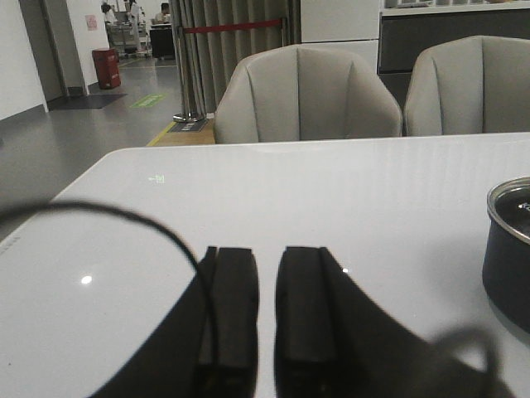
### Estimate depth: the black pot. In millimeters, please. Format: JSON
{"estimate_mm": 349}

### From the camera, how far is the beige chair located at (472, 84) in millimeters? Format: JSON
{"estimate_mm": 1081}

